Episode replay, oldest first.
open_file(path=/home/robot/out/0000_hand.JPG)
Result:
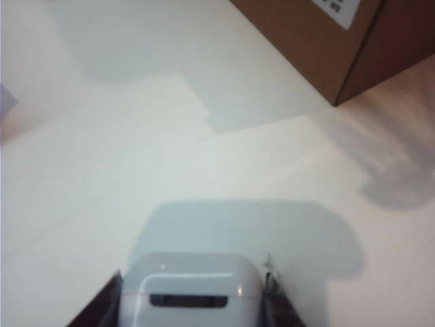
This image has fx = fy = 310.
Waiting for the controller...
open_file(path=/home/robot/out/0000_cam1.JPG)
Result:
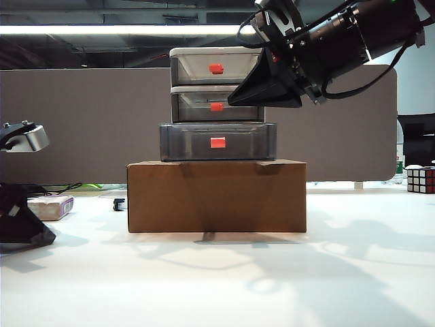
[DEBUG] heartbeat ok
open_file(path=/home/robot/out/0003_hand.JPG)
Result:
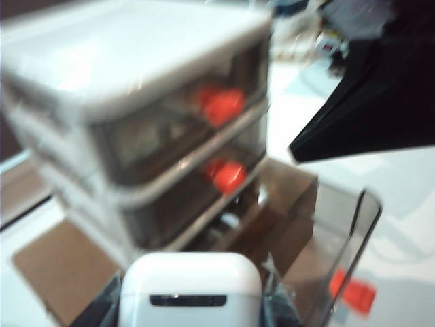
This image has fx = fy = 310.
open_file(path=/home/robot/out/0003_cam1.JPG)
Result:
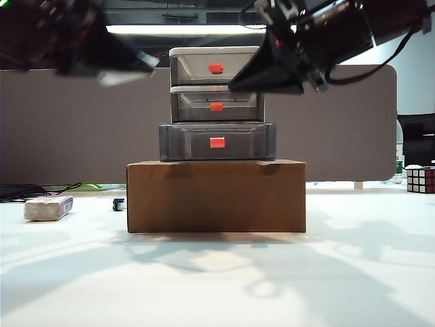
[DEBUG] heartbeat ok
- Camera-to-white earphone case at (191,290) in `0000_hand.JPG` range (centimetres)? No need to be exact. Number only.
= 8
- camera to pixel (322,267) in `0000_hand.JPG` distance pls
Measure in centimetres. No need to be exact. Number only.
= 11
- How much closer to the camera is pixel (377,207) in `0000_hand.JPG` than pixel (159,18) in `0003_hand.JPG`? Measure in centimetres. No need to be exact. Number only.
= 9
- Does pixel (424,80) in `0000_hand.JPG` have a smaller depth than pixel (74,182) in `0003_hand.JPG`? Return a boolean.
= True
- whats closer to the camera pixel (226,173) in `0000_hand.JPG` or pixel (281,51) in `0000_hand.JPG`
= pixel (226,173) in `0000_hand.JPG`
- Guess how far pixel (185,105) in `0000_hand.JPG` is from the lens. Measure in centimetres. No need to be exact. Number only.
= 15
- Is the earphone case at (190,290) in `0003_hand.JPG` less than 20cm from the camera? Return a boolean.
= True
